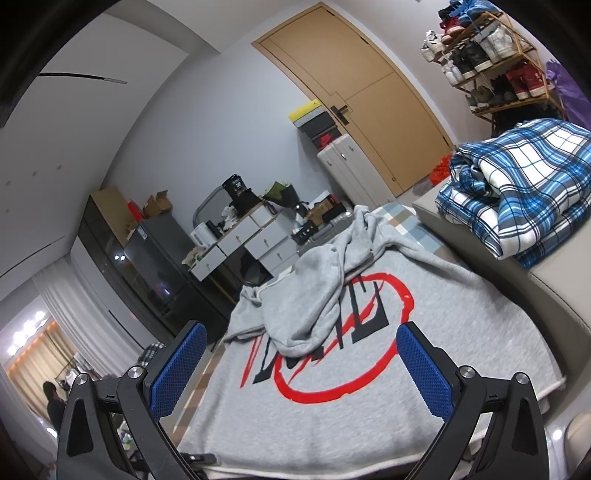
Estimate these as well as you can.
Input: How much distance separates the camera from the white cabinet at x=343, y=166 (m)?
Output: 1.39 meters
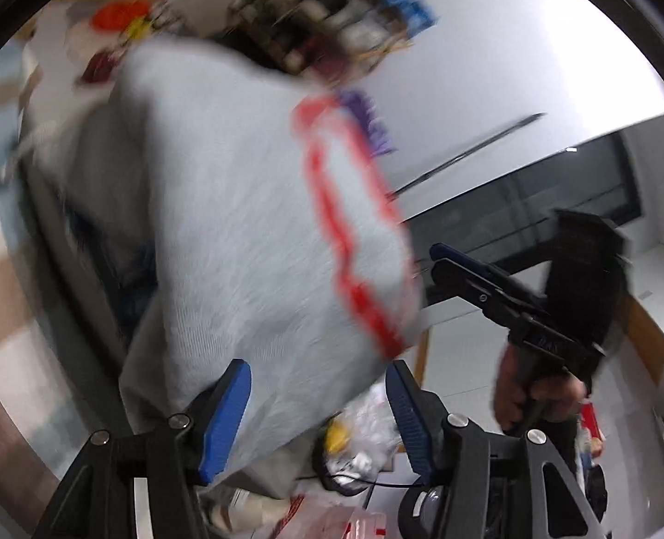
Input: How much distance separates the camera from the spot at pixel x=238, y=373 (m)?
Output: 0.09 meters
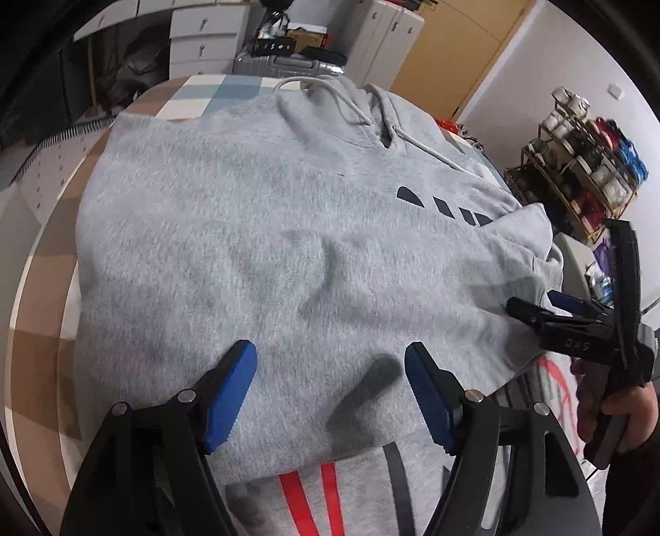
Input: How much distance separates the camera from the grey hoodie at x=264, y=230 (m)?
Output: 0.13 meters
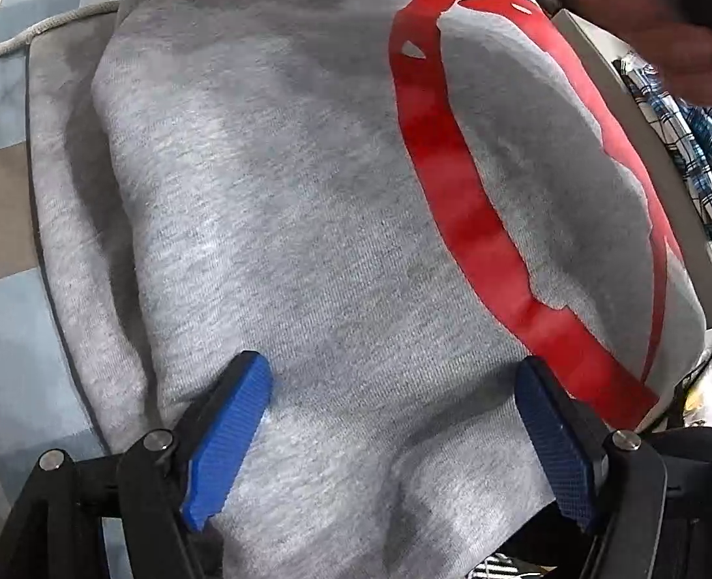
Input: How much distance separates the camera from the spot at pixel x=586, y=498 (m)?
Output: 0.06 meters
